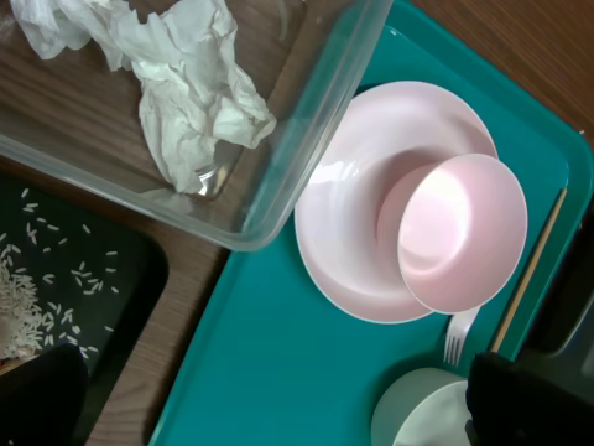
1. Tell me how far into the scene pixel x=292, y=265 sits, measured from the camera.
It's 31.1 centimetres away.
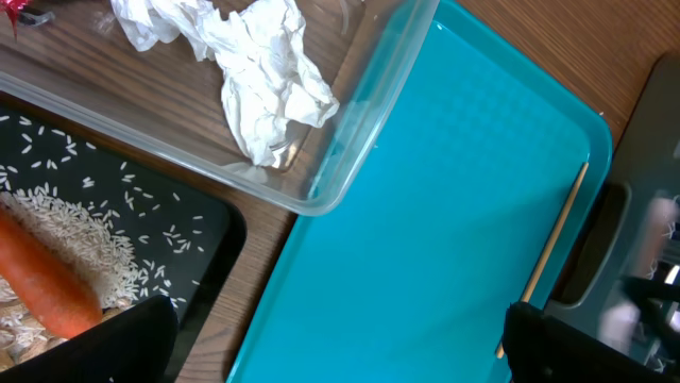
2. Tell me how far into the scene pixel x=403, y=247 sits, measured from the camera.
It's 33.1 centimetres away.
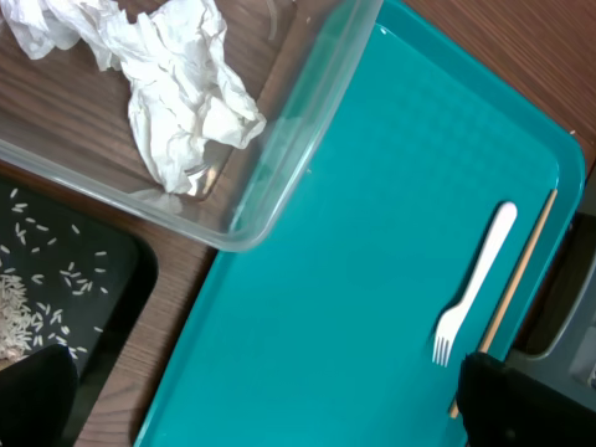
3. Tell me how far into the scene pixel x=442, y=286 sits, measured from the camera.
It's 37.6 centimetres away.
